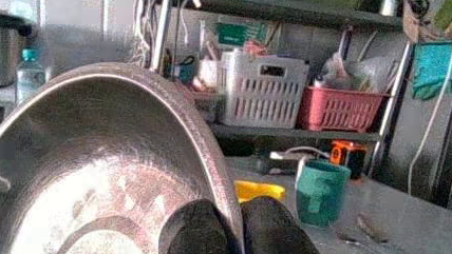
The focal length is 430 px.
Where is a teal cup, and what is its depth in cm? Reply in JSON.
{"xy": [320, 192], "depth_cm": 65.1}
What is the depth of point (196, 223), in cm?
8.1
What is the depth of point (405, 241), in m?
0.673
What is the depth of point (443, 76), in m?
1.118
